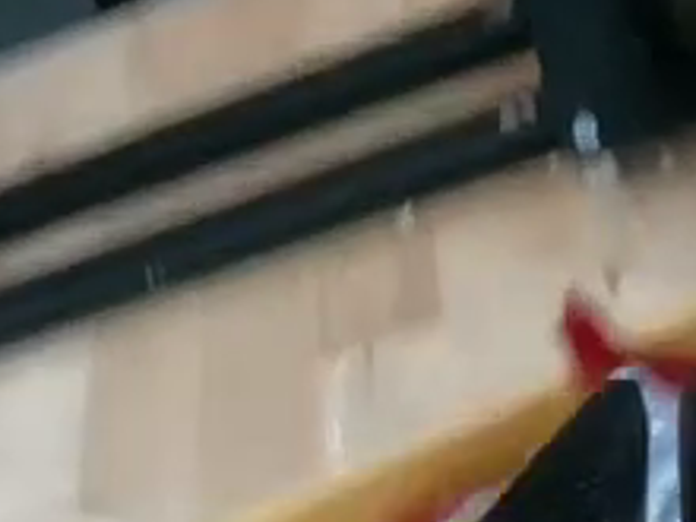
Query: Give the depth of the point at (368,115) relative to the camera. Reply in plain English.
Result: The depth is 41.0 centimetres.
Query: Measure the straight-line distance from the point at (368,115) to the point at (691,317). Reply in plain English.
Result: About 21.3 centimetres.
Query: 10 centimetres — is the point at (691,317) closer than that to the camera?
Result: no
